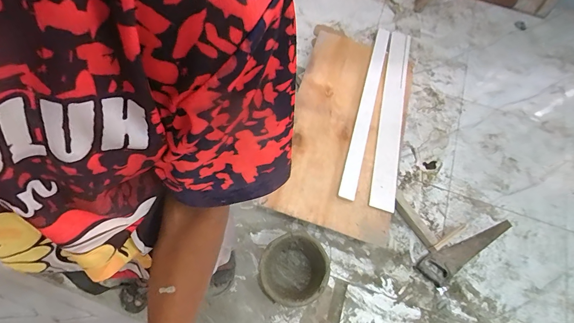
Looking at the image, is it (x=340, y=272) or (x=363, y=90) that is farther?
(x=363, y=90)

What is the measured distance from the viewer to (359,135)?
4.425 feet

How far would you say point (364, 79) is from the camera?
4.852 ft

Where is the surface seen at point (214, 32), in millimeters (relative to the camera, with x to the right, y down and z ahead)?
(-35, -63, 157)

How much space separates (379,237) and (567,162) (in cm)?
93.5

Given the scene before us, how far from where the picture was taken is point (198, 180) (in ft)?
0.943

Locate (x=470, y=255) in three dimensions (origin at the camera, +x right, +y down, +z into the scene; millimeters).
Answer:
(721, 368, 1261)

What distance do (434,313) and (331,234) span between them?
1.520 ft

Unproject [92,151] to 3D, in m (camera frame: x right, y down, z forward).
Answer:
(-0.114, -0.006, 0.189)

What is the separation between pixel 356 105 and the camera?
1.391m

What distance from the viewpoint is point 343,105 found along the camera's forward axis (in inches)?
54.18

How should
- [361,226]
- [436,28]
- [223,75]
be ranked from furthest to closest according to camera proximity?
[436,28] → [361,226] → [223,75]

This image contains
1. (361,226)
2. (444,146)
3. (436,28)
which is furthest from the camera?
(436,28)

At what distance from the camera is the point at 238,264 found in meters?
1.220

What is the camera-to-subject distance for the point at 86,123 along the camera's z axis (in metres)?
0.171

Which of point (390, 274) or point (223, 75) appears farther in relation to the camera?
point (390, 274)

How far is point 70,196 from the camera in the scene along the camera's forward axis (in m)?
0.219

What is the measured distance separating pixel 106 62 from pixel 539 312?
61.51 inches

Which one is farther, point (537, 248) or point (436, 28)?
point (436, 28)

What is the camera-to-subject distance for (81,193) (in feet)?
0.691

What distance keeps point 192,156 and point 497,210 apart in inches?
57.91

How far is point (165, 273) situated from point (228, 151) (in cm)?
18.2

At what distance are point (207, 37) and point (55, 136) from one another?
0.099 m
